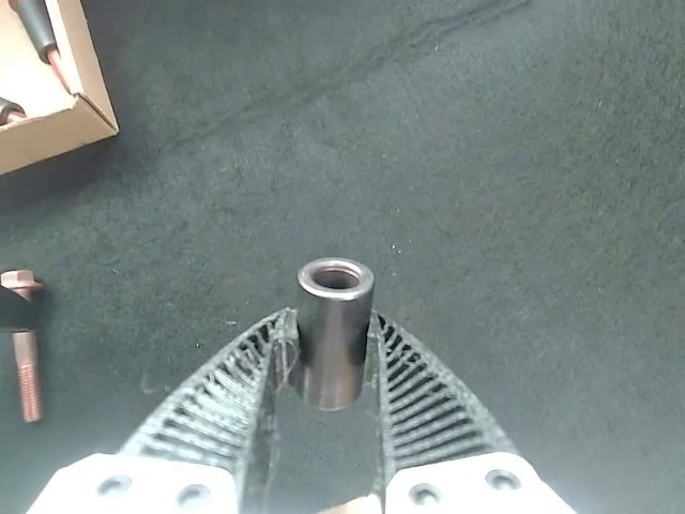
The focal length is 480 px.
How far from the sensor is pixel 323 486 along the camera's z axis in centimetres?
23.8

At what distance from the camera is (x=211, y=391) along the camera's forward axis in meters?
0.096

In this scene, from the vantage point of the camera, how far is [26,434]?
254mm

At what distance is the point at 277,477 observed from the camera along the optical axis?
241 millimetres

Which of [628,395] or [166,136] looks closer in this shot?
[628,395]

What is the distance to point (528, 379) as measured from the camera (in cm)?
24.5

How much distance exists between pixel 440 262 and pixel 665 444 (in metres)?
0.137

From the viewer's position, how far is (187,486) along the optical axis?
0.072m

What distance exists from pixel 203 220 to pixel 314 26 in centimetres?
13.8

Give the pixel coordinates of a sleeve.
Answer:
(334, 290)

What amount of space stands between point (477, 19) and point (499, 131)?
74 mm

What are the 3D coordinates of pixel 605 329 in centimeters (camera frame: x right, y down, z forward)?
(13.6, 4.0, 24.8)

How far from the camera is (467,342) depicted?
25.1 centimetres

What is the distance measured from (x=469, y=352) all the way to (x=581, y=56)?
18.5 cm

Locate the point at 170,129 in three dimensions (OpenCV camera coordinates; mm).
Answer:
(-99, -72, 291)

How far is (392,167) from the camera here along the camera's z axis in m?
0.276
